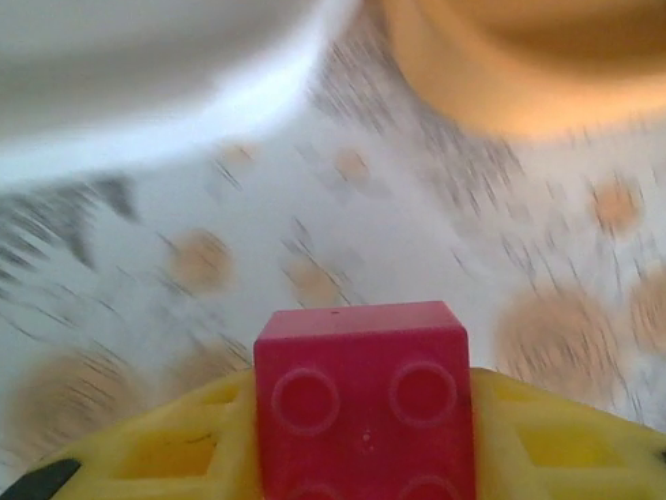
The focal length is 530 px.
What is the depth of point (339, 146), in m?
0.179
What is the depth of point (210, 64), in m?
0.180
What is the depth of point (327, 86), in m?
0.184
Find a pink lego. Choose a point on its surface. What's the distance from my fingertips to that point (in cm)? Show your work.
Where the fingertips would meet: pixel (370, 398), depth ≈ 9.4 cm
Pink lego: pixel (367, 414), depth ≈ 7.7 cm
Ahead = object depth - fingertip depth = 7.7 - 9.4 = -1.7 cm
Right of the fingertips ≈ -0.1 cm
Down from the fingertips ≈ -0.4 cm
Straight-line distance = √(ahead² + right² + down²) = √((-1.7)² + (-0.1)² + (-0.4)²) = 1.7 cm
